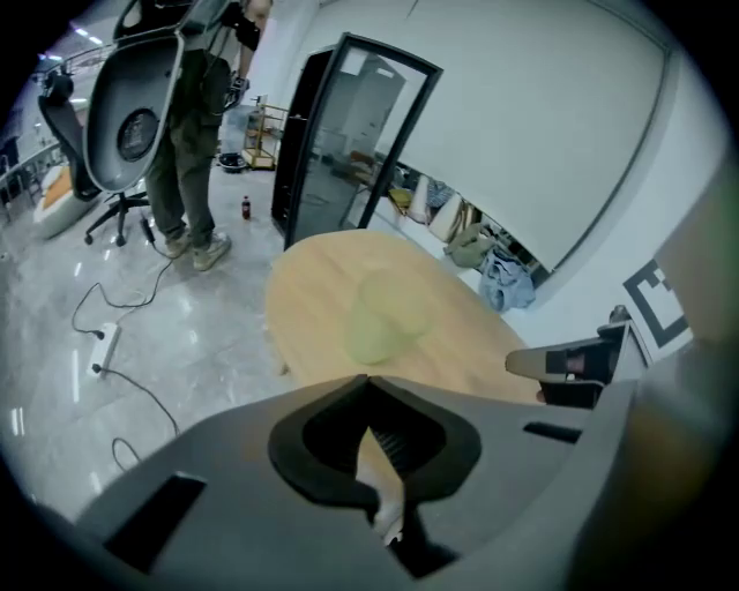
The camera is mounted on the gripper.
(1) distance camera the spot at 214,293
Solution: I'd say 59.7 cm.
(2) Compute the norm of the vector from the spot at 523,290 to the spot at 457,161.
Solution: Somewhere around 81.6 cm.
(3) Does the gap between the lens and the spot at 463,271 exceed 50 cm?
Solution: yes
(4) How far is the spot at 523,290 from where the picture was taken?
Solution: I'd estimate 75.2 cm.
